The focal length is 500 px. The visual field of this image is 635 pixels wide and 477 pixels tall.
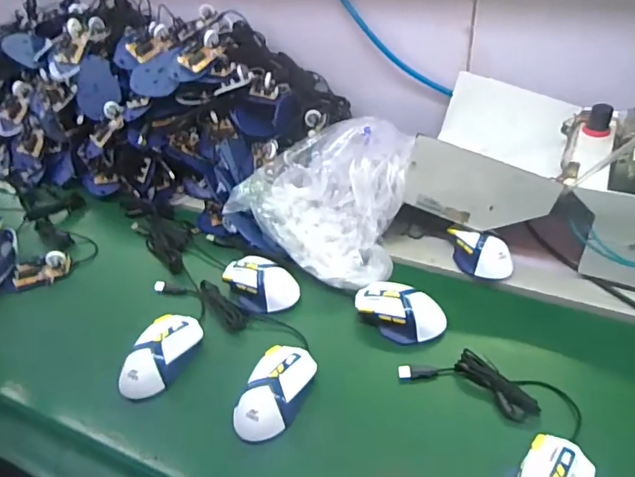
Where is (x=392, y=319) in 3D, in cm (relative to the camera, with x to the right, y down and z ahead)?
(10.0, 10.7, 66.1)

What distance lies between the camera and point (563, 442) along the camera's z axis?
0.521 m

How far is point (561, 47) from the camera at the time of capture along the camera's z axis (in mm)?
763

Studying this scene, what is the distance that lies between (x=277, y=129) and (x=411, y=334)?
43.5 centimetres

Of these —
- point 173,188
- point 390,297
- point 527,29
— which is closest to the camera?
point 390,297

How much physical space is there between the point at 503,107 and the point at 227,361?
0.596m

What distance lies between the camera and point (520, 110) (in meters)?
0.807

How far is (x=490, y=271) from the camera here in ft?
2.342

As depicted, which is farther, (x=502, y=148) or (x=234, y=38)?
(x=234, y=38)

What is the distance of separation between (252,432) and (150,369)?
0.166 m

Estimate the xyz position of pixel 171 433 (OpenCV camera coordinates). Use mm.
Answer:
(-181, 242, 626)

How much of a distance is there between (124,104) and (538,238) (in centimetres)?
78.3

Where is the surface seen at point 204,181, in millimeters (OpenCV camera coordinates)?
(-209, -105, 930)

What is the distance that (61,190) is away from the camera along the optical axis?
1.036 m

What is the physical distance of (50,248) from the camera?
2.920 feet

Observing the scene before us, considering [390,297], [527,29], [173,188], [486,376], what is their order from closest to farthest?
[486,376] < [390,297] < [527,29] < [173,188]

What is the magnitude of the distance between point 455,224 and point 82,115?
72.9 cm

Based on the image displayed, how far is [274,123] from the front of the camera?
875 millimetres

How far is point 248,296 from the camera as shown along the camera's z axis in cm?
73.4

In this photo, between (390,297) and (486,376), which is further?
(390,297)

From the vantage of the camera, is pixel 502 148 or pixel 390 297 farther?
pixel 502 148

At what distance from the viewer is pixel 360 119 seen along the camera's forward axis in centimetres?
88.8

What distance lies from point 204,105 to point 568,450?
0.747 m
